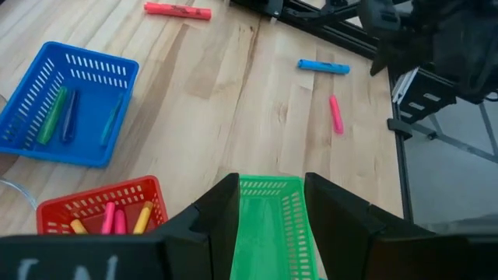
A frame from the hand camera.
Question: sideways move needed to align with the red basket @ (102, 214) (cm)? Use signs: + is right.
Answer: -19

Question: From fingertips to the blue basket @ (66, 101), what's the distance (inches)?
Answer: 14

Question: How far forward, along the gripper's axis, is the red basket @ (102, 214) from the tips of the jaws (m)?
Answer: 0.16

